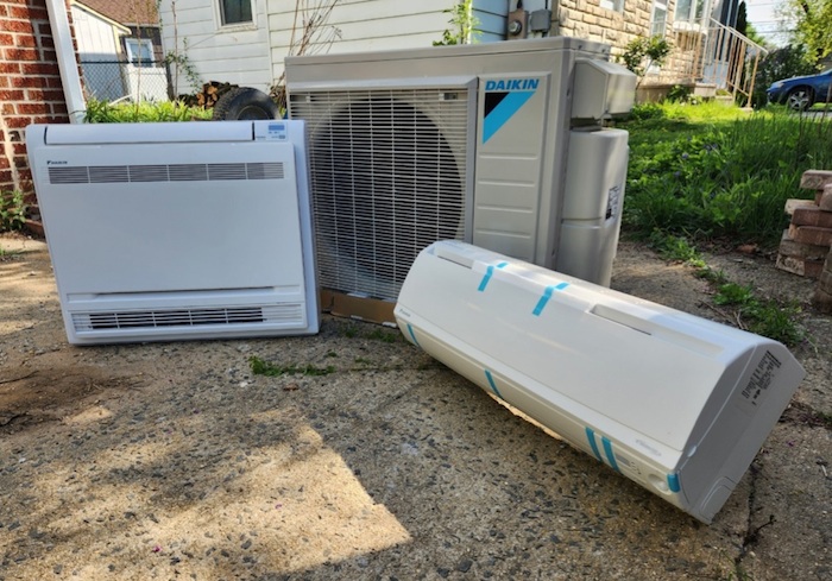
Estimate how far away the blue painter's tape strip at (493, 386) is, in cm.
160.4
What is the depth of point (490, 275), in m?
1.649
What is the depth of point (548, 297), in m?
1.469
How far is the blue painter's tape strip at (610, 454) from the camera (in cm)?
125.3
